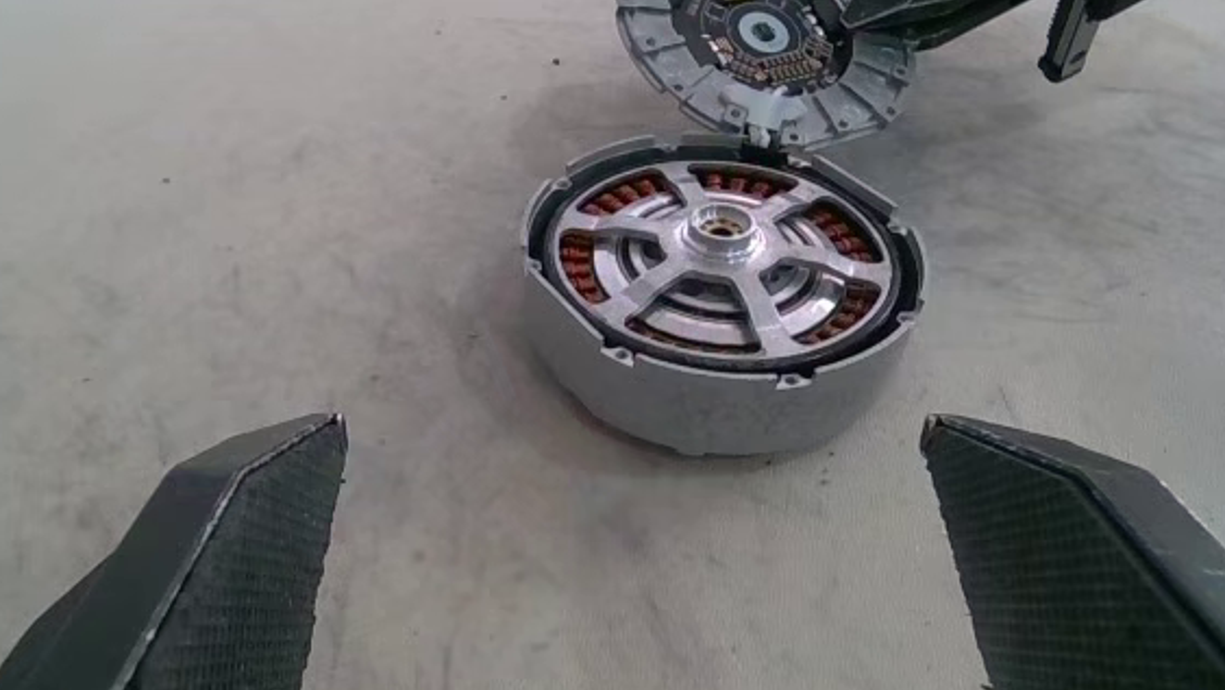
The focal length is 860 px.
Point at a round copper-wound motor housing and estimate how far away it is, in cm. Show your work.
Position in the image: (725, 288)
Edge pixels: (527, 294), (921, 294)
Apparent size = 921 - 527 = 394 px
Actual size ≈ 9.4 cm
Depth = focal length * actual size / apparent size = 860 * 9.4 / 394 = 20.5 cm
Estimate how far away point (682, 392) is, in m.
0.18
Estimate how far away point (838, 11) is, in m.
0.25
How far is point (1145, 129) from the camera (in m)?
0.31
